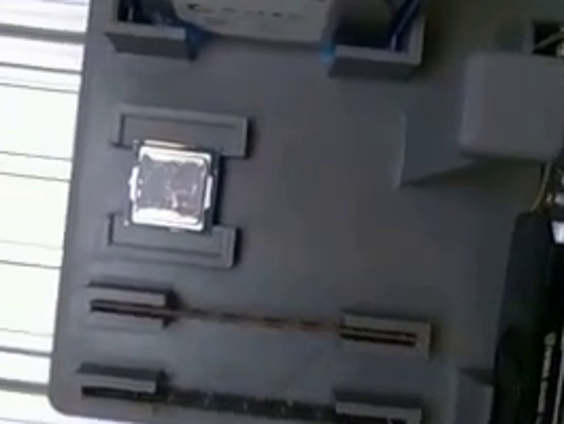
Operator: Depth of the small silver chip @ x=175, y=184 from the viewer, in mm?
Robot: 353 millimetres
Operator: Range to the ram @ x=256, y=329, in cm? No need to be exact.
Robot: 36 centimetres
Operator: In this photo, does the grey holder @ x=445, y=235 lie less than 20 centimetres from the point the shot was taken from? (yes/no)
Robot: no
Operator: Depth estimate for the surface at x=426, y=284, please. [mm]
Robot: 368 millimetres
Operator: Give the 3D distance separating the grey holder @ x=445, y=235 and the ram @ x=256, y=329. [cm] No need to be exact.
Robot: 9 centimetres
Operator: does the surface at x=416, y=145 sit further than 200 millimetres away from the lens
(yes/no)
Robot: yes
